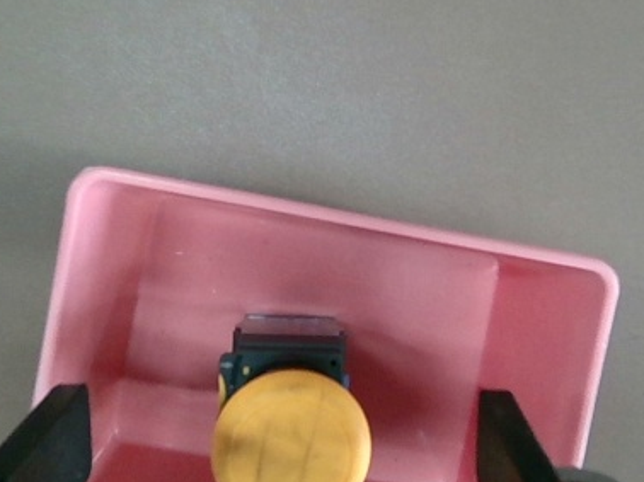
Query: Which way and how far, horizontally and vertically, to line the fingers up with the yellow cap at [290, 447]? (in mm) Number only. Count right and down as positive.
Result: [1, 7]
